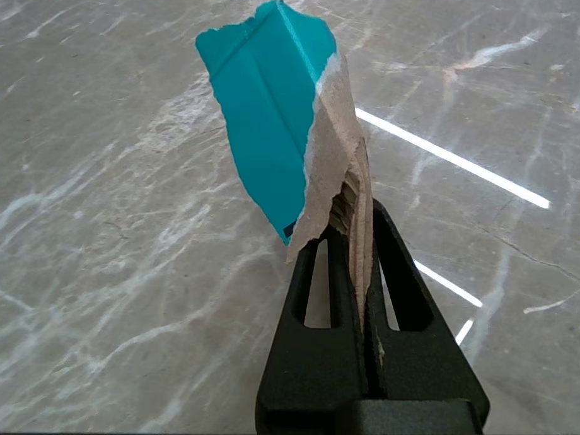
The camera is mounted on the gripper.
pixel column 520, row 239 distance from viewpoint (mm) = 128
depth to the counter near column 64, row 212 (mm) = 170
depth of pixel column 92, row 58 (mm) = 220
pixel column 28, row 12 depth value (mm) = 255
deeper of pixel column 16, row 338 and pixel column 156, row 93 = pixel column 156, row 93
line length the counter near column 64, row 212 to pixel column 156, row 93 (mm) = 69
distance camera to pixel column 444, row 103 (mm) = 162
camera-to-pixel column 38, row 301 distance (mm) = 152
